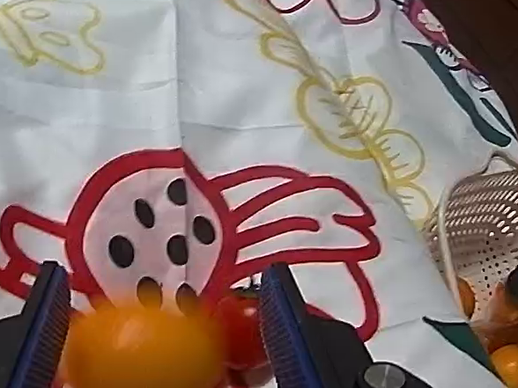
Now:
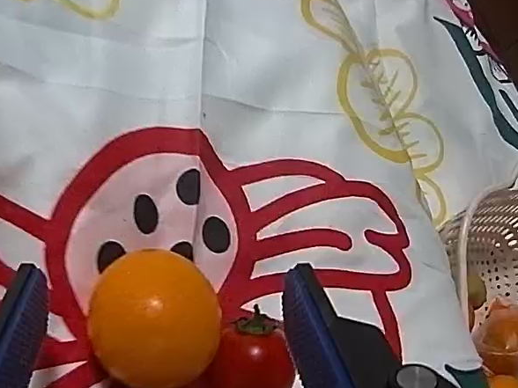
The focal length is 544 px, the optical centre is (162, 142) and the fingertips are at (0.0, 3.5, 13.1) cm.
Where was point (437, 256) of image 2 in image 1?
[407, 232]
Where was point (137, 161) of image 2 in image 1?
[133, 175]
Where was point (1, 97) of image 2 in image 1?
[18, 137]
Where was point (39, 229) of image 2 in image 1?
[58, 230]
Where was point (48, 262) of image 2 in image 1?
[69, 254]
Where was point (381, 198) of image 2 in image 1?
[345, 187]
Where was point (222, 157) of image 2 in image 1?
[202, 170]
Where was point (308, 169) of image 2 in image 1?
[276, 171]
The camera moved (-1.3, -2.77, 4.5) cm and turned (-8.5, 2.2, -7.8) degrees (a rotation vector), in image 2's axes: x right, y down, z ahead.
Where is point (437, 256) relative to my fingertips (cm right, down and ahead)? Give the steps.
Same point in image 1: (407, 232)
Lens distortion: noticeable, but triangulation still works here
Corrected for the turn = (407, 232) rotated by (8.5, -2.2, 7.8) degrees = (370, 180)
Parallax in y = 180 - 256 = -76 px
Pixels from centre = 180 - 142 = 38 px
Depth = (focal length * move down - pixels from centre * move ahead) / parallax = (544 * (-2.77) - 38 * 4.5) / (-76) = (-1506.88 - 171) / (-76) = -1677.88 / (-76) = 22.1 cm
Right of the camera ~ 12.5 cm
Down from the camera ~ 5.2 cm
From the fingertips = (right, down, depth) - fingertips = (12.5, 5.2, 22.1) - (0.0, 3.5, 13.1) = (12.5, 1.7, 9.0) cm
Would closing now pinch that exact spot? no
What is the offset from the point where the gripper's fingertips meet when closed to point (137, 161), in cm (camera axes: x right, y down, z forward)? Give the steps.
Same point in image 1: (133, 175)
Lens distortion: small
Corrected for the turn = (133, 175) rotated by (8.5, -2.2, 7.8) degrees = (113, 89)
Parallax in y = 89 - 161 = -72 px
Pixels from centre = 89 - 142 = -53 px
Depth = (focal length * move down - pixels from centre * move ahead) / parallax = (544 * (-2.77) - (-53) * 4.5) / (-72) = (-1506.88 - (-238.5)) / (-72) = -1268.38 / (-72) = 17.6 cm
Right of the camera = (x - centre x) * depth / focal length = (137 - 162) * 17.6 / 544 = -0.8 cm
Down from the camera = (y - centre y) * depth / focal length = (161 - 142) * 17.6 / 544 = 0.6 cm
From the fingertips = (right, down, depth) - fingertips = (-0.8, 0.6, 17.6) - (0.0, 3.5, 13.1) = (-0.8, -2.9, 4.5) cm
Would closing now pinch that exact spot? no
